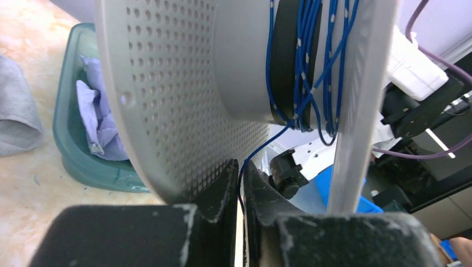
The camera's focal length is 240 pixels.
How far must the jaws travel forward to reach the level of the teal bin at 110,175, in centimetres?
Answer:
7.2 cm
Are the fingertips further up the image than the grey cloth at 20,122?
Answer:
no
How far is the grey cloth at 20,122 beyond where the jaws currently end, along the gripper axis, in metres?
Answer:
0.140 m
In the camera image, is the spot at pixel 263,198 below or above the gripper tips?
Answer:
below
